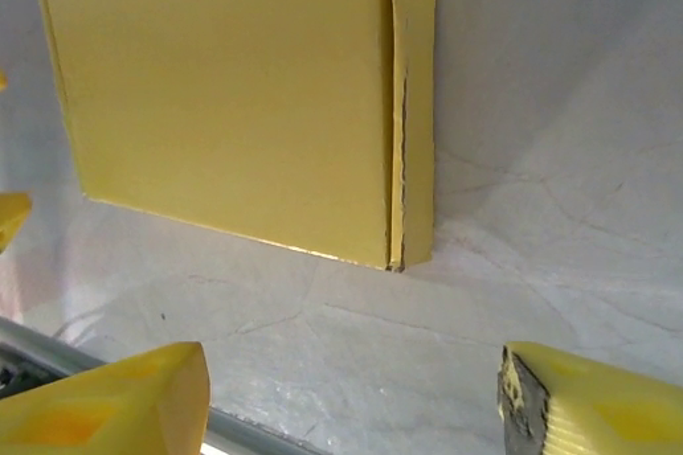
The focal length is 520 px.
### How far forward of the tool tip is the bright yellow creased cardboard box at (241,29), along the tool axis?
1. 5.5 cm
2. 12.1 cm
2

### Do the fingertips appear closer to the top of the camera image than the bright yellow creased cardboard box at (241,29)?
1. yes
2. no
2

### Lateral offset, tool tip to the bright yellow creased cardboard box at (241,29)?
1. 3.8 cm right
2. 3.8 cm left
2

